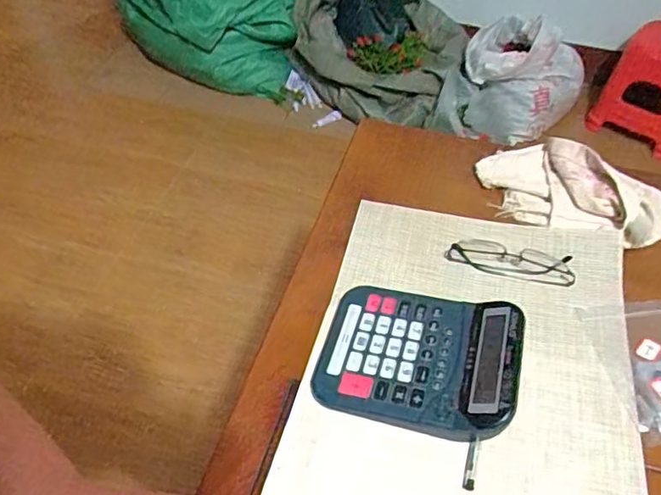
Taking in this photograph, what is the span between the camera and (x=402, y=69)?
1843 millimetres

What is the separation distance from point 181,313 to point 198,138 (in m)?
0.684

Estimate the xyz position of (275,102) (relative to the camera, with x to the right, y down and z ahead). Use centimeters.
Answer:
(-18.3, -48.2, 196.9)

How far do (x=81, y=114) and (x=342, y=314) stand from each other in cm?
168.5

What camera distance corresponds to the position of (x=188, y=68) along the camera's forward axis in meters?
2.024

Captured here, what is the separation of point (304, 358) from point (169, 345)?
93.0 centimetres

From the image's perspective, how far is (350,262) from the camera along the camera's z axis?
0.627 meters

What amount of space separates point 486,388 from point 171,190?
1.432 m

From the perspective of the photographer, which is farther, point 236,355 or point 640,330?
point 236,355

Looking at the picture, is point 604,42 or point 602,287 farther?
point 604,42

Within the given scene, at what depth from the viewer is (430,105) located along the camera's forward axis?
1.820 m

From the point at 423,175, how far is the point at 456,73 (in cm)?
116.3

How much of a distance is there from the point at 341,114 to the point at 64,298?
3.204 feet

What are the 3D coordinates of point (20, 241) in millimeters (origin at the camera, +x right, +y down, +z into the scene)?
(-811, -14, 1587)

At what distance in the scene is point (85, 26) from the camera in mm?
2326

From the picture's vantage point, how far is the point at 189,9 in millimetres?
1822

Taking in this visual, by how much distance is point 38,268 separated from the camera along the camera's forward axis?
1.553 m

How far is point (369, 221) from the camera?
0.676m

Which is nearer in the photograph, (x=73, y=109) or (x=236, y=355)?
(x=236, y=355)

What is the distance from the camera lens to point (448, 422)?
1.591 feet

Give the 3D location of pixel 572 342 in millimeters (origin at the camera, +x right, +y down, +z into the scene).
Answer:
(235, 93, 557)

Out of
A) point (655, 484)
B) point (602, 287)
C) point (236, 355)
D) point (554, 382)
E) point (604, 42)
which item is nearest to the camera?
point (655, 484)

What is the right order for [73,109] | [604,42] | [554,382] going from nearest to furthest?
[554,382], [604,42], [73,109]
